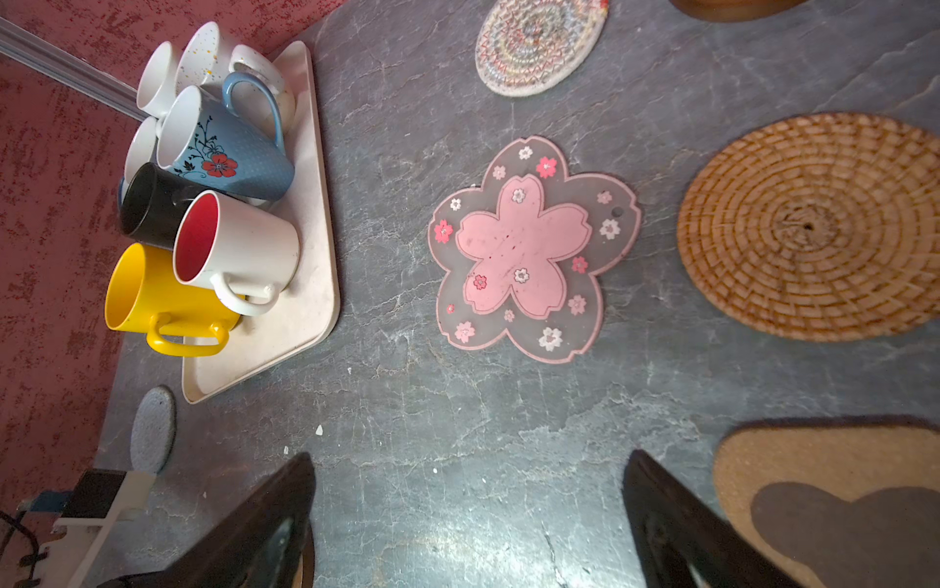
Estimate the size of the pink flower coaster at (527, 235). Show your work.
Actual span ≈ 13.6 cm
Opposite edges: (486, 346), (563, 155)
Span in pixels = √((563 - 486)² + (346 - 155)²) = 206 px
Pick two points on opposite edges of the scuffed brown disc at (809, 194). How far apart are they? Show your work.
Actual span ≈ 10.6 cm
Opposite edges: (809, 116), (809, 340)
Span in pixels = 340 - 116 = 224 px
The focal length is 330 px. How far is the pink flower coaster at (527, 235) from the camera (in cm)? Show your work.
Depth = focal length × actual span / span in pixels = 330 × 13.6 / 206 = 21.8 cm
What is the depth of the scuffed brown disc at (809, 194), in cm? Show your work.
Depth = focal length × actual span / span in pixels = 330 × 10.6 / 224 = 15.6 cm
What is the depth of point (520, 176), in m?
0.245
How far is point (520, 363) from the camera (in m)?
0.220
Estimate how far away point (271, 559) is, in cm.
7.9
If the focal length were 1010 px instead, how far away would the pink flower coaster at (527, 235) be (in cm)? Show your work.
Depth = focal length × actual span / span in pixels = 1010 × 13.6 / 206 = 66.7 cm
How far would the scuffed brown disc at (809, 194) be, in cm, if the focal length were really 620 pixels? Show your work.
Depth = focal length × actual span / span in pixels = 620 × 10.6 / 224 = 29.3 cm
